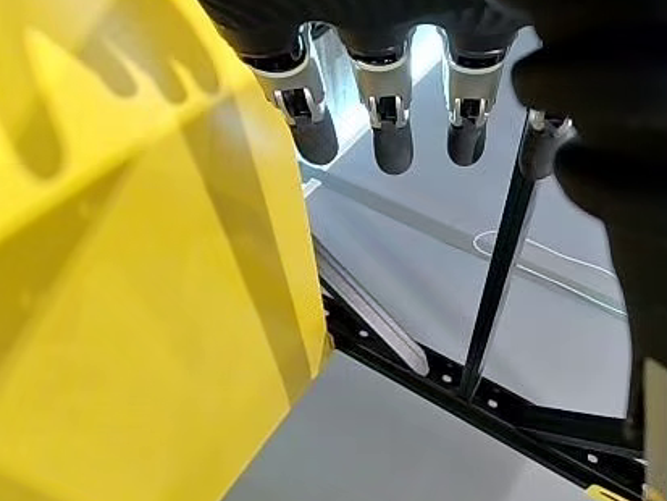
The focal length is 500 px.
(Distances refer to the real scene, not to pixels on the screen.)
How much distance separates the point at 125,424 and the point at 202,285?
0.264 feet

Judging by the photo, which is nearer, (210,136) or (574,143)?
(574,143)

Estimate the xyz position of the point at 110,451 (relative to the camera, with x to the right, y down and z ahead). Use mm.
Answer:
(-113, 104, 281)

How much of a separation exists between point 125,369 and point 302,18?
8.66 inches

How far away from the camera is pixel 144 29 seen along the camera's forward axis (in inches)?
8.15

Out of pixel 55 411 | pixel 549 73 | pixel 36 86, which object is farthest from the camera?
pixel 55 411

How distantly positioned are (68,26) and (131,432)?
0.20 metres

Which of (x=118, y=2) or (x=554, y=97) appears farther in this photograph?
(x=118, y=2)

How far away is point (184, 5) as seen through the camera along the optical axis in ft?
0.71

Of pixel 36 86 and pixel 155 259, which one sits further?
pixel 155 259

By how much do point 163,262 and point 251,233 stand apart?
0.06m

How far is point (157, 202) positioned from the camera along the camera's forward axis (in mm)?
243

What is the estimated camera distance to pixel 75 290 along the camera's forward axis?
0.741ft

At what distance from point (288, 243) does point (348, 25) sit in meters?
0.26

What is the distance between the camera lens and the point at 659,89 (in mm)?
45

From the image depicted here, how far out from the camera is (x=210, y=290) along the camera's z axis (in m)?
0.30

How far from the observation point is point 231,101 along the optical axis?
0.843 feet

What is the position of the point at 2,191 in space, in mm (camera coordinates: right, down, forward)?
(-107, -19, 189)

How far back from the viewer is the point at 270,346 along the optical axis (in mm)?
382

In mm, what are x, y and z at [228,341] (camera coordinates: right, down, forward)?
(-64, 58, 332)

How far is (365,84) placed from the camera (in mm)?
161

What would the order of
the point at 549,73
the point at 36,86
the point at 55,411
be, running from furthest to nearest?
the point at 55,411, the point at 36,86, the point at 549,73

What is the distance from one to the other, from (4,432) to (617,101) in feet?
0.83
